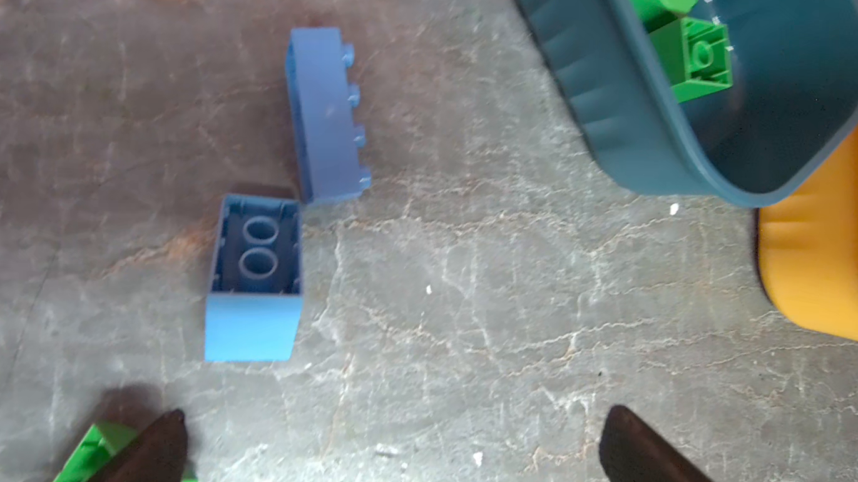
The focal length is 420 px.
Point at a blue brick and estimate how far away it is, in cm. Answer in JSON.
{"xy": [325, 97], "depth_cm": 16.5}
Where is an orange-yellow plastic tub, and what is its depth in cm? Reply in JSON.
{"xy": [826, 266], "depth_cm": 24.0}
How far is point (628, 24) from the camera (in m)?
0.172
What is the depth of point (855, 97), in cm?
22.5
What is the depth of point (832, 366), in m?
0.299
